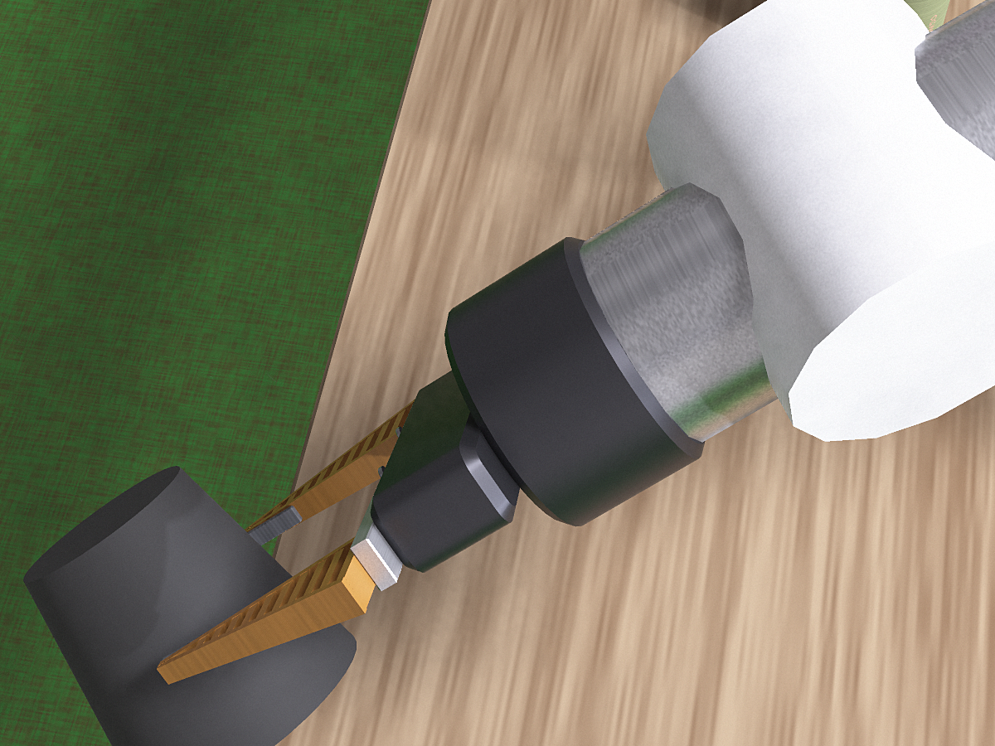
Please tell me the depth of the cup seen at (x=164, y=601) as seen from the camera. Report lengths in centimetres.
51.7 cm
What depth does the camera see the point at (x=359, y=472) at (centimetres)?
57.7 cm
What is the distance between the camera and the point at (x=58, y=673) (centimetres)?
170.1 cm
